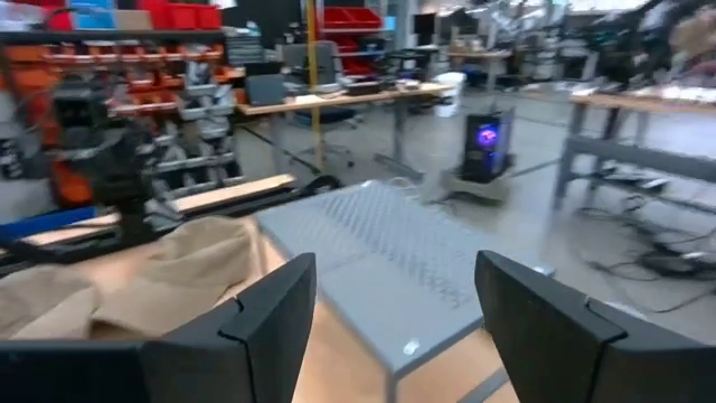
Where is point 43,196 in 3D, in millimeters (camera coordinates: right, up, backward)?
(-2150, 49, -2417)

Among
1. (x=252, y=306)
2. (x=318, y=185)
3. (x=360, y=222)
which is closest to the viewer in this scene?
(x=252, y=306)

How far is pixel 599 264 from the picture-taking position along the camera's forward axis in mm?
2035

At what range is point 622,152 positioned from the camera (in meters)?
2.205

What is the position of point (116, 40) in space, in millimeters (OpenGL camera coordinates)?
(-1338, 894, -1960)

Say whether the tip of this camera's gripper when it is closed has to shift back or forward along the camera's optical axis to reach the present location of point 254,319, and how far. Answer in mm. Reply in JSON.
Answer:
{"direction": "back", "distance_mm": 45}

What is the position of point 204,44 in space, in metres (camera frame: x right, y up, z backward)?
(-0.959, 0.977, -2.197)

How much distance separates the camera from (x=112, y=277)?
0.609 meters

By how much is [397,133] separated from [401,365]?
3.198m

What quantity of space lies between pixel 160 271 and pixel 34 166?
0.673 ft

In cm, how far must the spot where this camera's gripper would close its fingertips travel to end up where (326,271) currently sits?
29.3

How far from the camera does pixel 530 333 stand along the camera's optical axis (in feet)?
0.253

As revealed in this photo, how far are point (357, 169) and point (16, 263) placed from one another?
2.989m

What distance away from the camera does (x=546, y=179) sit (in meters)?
3.174

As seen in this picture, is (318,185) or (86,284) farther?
(318,185)

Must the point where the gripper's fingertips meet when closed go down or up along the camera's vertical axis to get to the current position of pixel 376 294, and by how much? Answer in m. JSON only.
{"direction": "down", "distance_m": 0.071}

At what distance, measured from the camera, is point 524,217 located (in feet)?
8.437

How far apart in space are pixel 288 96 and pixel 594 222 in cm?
237.2

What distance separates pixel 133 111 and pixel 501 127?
7.983ft

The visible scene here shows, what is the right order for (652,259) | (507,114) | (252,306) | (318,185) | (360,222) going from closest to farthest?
(252,306) → (360,222) → (318,185) → (652,259) → (507,114)

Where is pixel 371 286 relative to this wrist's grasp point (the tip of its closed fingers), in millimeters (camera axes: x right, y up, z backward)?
(1, -65, -259)

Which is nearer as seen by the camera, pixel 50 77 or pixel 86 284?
pixel 86 284

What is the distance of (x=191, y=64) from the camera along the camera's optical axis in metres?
2.161

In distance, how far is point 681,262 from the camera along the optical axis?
75.17 inches

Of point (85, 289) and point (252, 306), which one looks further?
point (85, 289)

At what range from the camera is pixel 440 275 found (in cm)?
38.1

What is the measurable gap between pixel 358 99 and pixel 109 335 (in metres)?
2.502
